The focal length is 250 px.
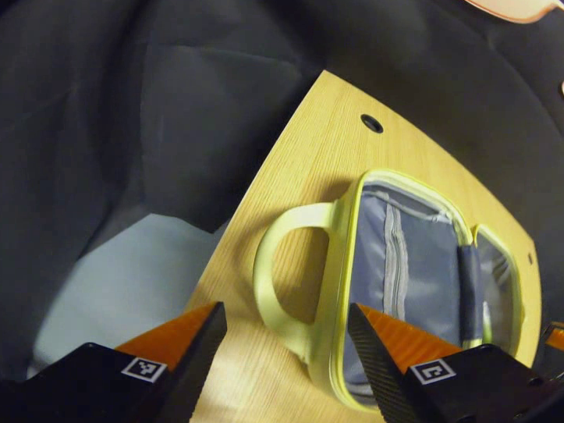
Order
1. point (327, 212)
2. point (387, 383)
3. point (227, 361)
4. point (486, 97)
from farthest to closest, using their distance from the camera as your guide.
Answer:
point (486, 97) → point (327, 212) → point (227, 361) → point (387, 383)

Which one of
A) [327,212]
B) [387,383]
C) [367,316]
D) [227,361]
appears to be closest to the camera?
[387,383]

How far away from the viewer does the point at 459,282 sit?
269 millimetres

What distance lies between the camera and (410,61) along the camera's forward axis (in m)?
0.388

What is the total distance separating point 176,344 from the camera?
0.296 ft

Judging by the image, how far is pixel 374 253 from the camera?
0.257 metres

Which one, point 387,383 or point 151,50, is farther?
point 151,50

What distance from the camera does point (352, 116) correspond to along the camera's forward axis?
45.7 cm

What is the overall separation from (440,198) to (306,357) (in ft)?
0.959

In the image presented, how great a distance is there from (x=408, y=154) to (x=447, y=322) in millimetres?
389

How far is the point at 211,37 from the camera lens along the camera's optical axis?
15.14 inches

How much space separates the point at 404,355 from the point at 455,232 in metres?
0.319

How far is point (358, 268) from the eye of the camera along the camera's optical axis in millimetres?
236

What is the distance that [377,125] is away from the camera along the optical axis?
48.1cm

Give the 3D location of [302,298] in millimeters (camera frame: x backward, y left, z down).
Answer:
(-228, -19, 96)

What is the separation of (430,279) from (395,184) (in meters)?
0.147

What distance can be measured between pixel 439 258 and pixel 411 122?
1.454 ft

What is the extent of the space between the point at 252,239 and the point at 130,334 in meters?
0.838

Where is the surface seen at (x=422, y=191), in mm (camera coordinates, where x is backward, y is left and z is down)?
(-298, -189, -29)

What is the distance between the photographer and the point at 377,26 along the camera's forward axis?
0.341m

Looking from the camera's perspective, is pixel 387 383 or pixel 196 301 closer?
pixel 387 383

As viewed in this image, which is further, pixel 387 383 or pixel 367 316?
pixel 367 316

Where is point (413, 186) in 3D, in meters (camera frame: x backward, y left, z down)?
(-0.294, -0.172, -0.037)
